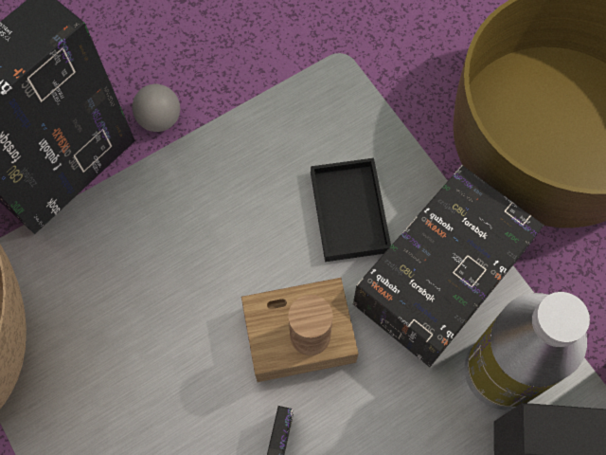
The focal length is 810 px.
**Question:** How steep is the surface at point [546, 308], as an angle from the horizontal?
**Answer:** 0 degrees

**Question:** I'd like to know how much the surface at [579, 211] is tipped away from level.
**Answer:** 87 degrees

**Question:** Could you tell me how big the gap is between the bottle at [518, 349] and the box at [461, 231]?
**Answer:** 0.015 metres

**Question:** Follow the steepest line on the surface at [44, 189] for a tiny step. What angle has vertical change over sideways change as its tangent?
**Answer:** 90 degrees

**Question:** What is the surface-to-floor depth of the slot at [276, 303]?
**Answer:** 0.009 metres

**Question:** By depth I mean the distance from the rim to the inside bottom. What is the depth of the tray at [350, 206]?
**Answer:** 0.010 metres

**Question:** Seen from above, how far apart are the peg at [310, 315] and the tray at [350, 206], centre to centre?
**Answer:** 0.116 metres

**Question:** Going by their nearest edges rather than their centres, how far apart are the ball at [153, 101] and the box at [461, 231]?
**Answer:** 0.212 metres

